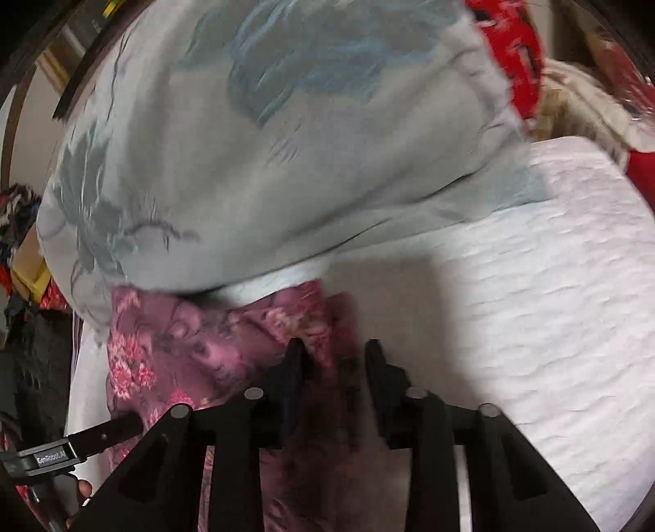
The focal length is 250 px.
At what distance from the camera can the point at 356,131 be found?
0.371 ft

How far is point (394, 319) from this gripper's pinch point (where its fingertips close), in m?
0.036

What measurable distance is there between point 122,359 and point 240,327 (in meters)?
0.103

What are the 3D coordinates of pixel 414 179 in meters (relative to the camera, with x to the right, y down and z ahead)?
(0.048, -0.056, 0.132)

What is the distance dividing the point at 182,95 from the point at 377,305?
0.171 metres

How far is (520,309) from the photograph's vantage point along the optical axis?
0.327ft

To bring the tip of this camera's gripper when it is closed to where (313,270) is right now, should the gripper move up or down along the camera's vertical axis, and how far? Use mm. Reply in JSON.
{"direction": "up", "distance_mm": 41}

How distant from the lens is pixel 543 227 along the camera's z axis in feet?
0.362

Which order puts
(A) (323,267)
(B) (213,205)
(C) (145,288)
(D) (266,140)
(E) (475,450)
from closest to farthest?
1. (E) (475,450)
2. (D) (266,140)
3. (B) (213,205)
4. (A) (323,267)
5. (C) (145,288)

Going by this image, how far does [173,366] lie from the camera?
0.115 m

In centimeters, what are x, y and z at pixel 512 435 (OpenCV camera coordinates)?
(5.6, 4.9, 5.0)

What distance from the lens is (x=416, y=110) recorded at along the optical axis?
10.3cm

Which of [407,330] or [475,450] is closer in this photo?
[475,450]

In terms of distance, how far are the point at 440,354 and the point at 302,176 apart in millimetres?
118

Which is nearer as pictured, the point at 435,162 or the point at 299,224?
the point at 435,162

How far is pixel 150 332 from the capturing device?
5.13 inches

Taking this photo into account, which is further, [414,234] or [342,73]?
[414,234]

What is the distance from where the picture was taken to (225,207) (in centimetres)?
14.5

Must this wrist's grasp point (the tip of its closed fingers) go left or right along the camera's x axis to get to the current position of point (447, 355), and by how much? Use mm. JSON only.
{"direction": "right", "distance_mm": 56}

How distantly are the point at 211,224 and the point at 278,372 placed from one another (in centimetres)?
11.3

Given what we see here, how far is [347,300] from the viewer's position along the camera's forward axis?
145 millimetres

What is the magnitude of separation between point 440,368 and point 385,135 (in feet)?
0.394

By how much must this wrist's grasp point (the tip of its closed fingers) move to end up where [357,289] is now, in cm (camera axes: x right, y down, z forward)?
(1.5, -2.9, 2.0)

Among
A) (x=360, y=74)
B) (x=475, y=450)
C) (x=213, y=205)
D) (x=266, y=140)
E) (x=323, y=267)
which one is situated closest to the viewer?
(x=475, y=450)

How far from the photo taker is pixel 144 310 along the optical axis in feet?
0.464

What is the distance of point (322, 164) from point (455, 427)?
134 millimetres

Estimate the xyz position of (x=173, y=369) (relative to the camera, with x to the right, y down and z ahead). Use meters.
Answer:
(-0.089, 0.052, 0.114)
